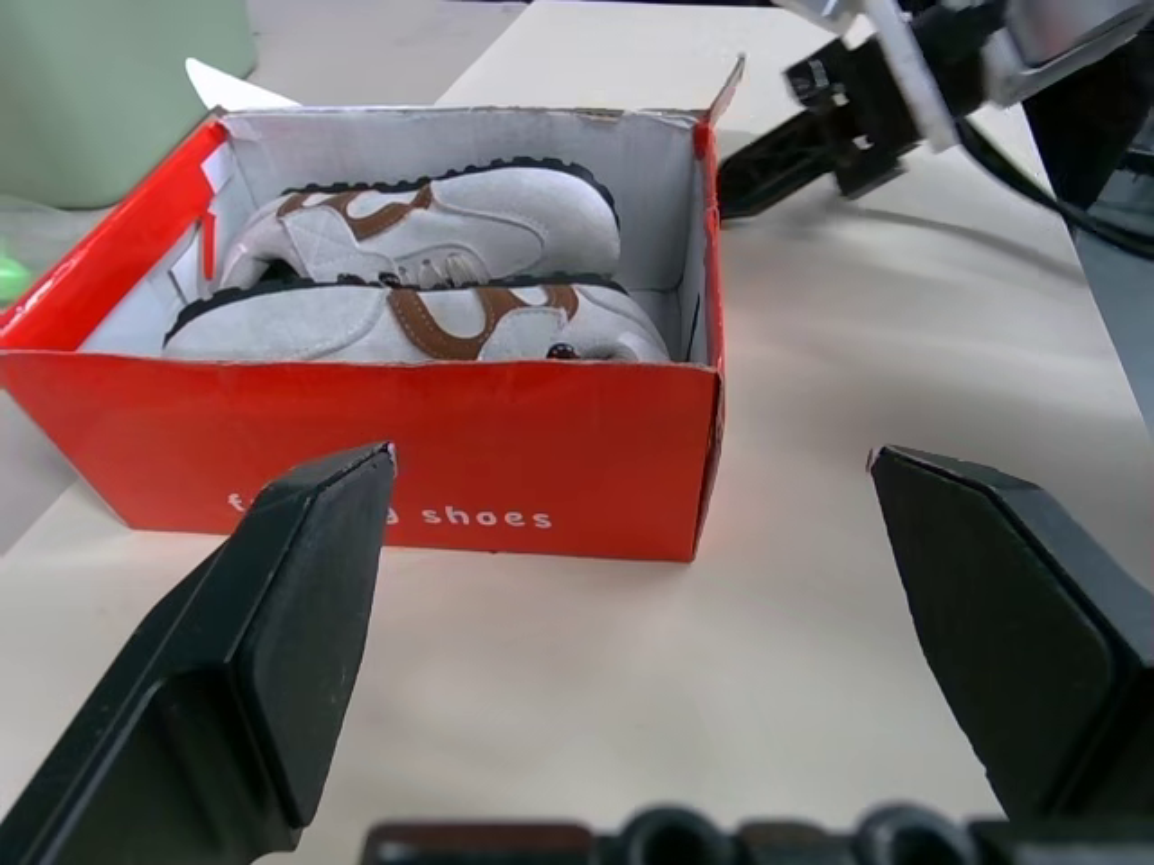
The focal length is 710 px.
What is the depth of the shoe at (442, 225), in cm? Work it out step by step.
True span ~ 14.4 cm
Endpoints: (239, 237), (615, 215)
Span in pixels = sqrt((615 - 239)**2 + (237 - 215)**2) = 377 px
Distance from the camera = focal length * true span / span in pixels = 710 * 14.4 / 377 = 27.1 cm
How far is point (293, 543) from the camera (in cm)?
7.0
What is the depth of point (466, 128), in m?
0.274
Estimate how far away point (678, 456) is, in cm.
18.9
